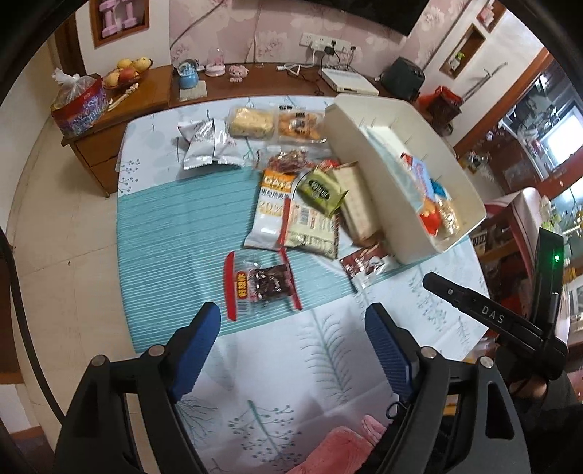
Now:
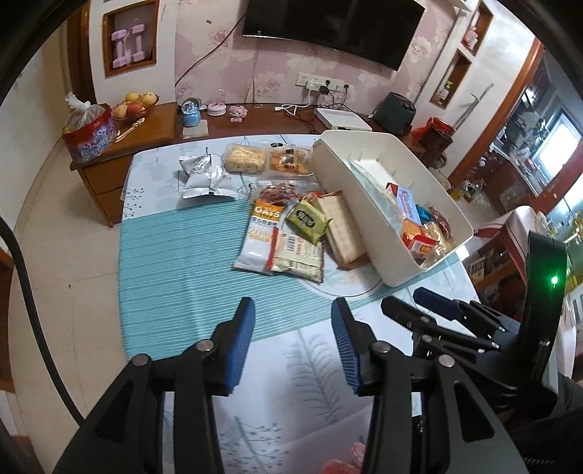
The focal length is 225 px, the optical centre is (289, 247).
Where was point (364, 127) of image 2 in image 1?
[370, 89]
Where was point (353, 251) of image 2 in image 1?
[370, 227]
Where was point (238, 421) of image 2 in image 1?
[252, 405]
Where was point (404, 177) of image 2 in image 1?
[417, 148]
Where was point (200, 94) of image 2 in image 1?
[198, 55]
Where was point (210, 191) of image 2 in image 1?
[214, 160]
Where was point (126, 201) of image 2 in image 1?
[121, 174]
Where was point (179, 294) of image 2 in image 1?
[184, 275]
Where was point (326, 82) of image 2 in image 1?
[332, 43]
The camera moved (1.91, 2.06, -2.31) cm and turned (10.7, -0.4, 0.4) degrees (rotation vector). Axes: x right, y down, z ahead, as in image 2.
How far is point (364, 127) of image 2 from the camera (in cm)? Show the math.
Same point in image 1: (370, 89)
Lens distortion: too large to triangulate
Estimated depth ≈ 120.3 cm
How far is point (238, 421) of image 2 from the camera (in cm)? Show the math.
Same point in image 1: (252, 405)
Lens distortion: too large to triangulate
Estimated depth ≈ 20.3 cm
